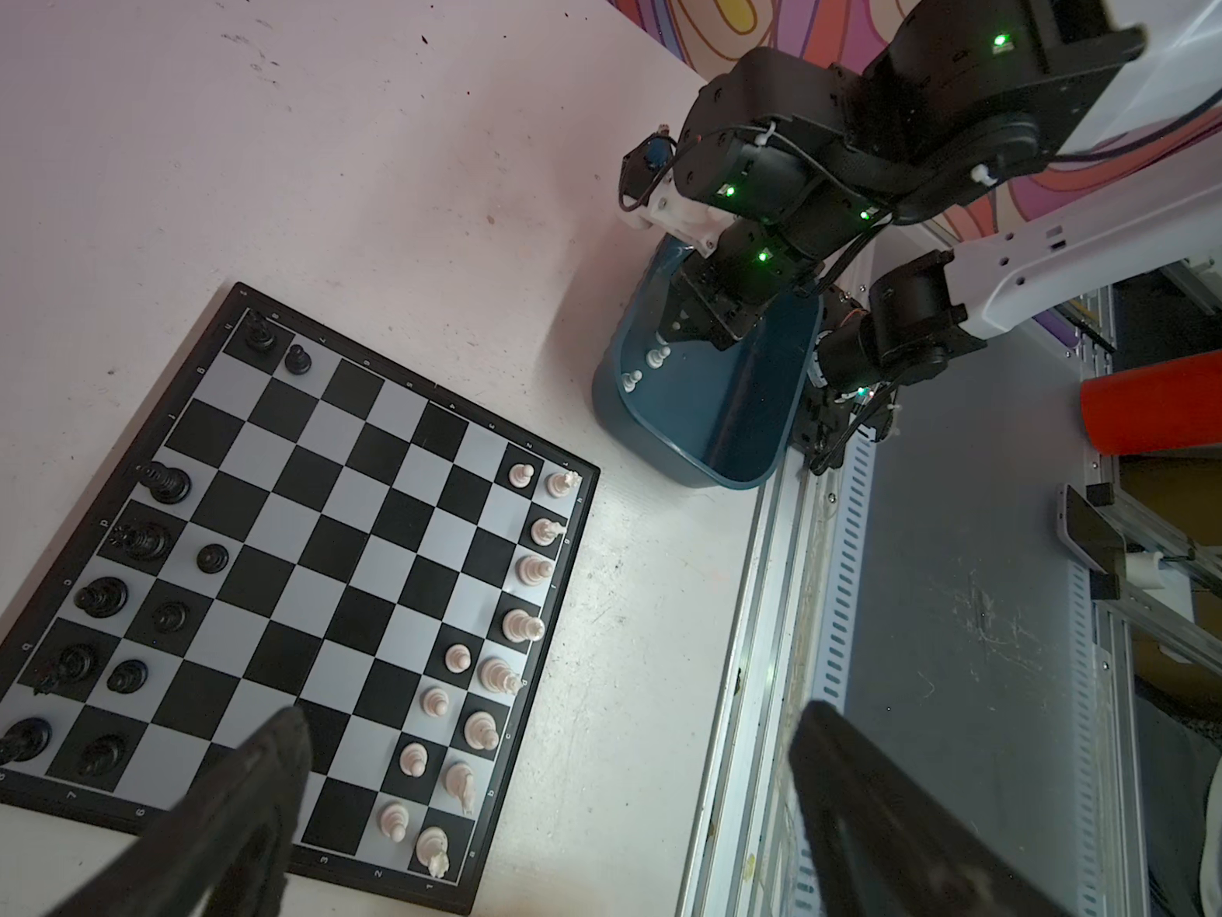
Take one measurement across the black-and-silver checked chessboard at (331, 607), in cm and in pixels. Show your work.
Real size ≈ 28.3 cm
Endpoints: (74, 531), (540, 669)
Apparent size = sqrt((540 - 74)^2 + (669 - 531)^2) = 486 px
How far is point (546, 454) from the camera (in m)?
0.399
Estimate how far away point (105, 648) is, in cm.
27.7
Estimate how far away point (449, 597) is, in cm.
34.8
